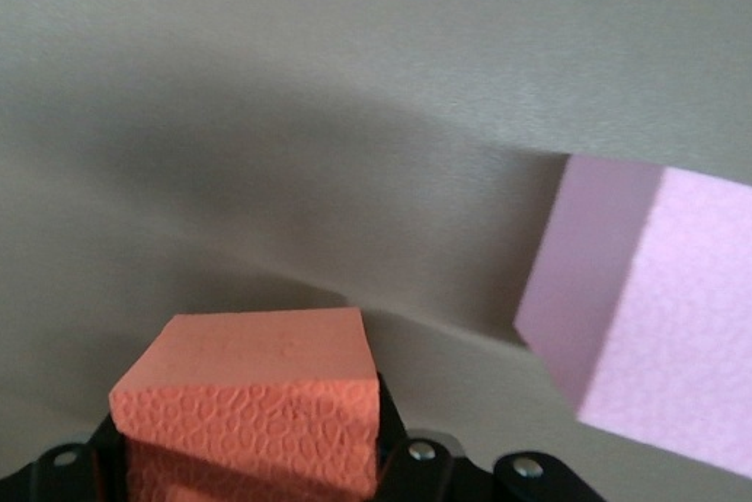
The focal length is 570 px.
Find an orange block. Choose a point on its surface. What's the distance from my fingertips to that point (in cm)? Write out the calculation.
Where the fingertips would meet: at (259, 395), depth ≈ 16.4 cm
Orange block: at (246, 412), depth ≈ 11.9 cm
Ahead = object depth - fingertip depth = 11.9 - 16.4 = -4.5 cm
Right of the fingertips ≈ 0.0 cm
Down from the fingertips ≈ -1.3 cm
Distance = √(ahead² + right² + down²) = √((-4.5)² + 0.0² + (-1.3)²) = 4.7 cm
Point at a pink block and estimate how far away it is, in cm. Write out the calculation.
Position in the image: (637, 315)
Edge pixels: (627, 436), (697, 173)
Size in the image = √((697 - 627)² + (436 - 173)²) = 272 px
True size ≈ 5.9 cm
Distance from the camera = focal length × true size / size in the image = 570 × 5.9 / 272 = 12.4 cm
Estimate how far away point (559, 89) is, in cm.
17.4
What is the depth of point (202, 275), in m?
0.194
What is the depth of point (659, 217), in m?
0.118
